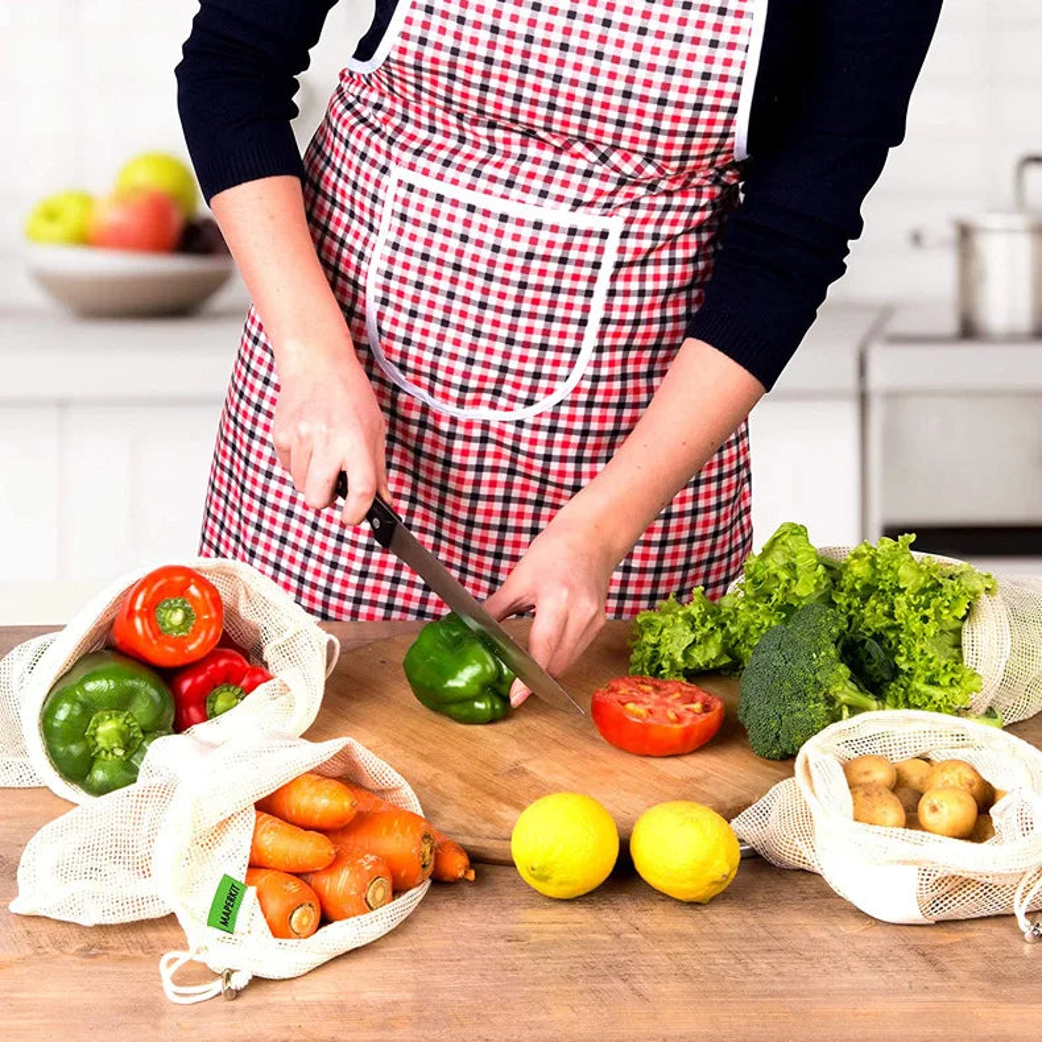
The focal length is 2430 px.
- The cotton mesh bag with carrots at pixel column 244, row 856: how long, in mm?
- close to 255 millimetres
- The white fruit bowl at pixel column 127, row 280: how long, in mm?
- close to 235 millimetres
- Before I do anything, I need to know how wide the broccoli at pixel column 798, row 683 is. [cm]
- Something like 10.9 centimetres.
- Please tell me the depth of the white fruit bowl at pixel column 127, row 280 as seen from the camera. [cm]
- 297.5 centimetres from the camera.
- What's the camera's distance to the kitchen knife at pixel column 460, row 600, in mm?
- Roughly 1709 millimetres from the viewpoint.
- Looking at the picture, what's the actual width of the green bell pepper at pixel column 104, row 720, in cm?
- Something like 9.0 centimetres.
